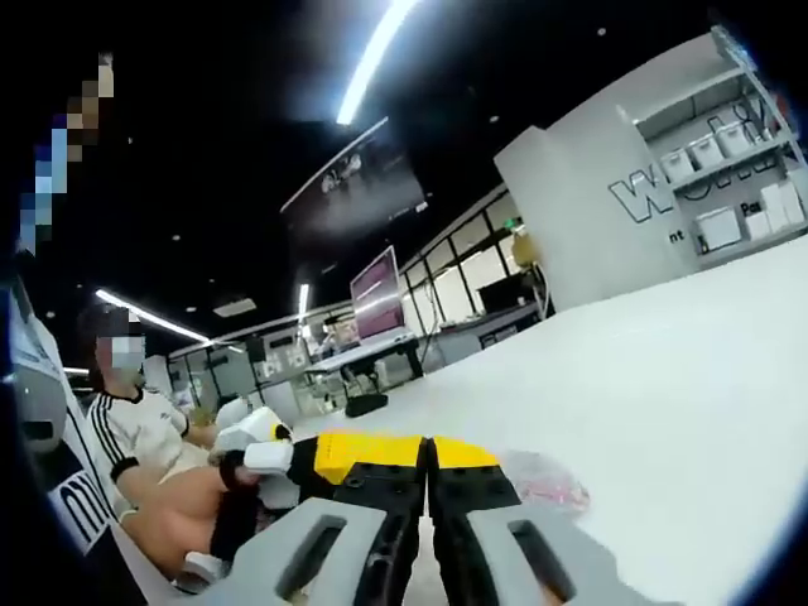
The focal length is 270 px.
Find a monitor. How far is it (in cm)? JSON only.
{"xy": [374, 289], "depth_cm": 83.3}
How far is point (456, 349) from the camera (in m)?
2.601
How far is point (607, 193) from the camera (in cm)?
210.8
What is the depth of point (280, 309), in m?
5.252
